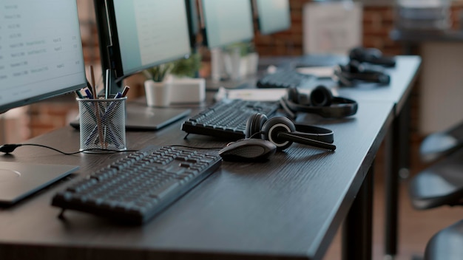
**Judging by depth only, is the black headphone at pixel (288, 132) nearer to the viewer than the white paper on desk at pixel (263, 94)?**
Yes

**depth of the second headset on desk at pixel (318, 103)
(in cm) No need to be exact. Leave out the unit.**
248

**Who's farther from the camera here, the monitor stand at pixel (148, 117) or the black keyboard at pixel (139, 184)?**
monitor stand

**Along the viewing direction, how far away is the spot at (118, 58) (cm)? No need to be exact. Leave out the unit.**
229

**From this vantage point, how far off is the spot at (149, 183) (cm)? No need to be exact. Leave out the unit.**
177

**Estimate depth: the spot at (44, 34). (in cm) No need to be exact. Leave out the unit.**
200

